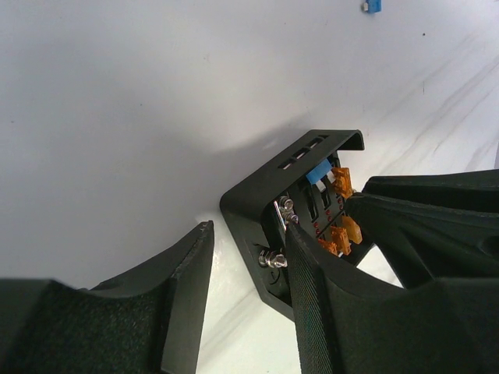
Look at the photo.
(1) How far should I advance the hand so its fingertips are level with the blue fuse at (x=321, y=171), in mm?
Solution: That'd be 31 mm.
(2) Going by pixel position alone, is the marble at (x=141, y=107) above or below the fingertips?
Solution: The marble at (x=141, y=107) appears above the fingertips in the 2D image.
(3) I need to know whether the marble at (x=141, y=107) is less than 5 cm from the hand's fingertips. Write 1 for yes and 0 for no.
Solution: 0
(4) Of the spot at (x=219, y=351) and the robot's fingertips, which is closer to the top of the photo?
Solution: The robot's fingertips are nearer the top of the photo than the spot at (x=219, y=351).
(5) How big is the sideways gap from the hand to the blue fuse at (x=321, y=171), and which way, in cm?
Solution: 4.5 cm to the right, roughly.
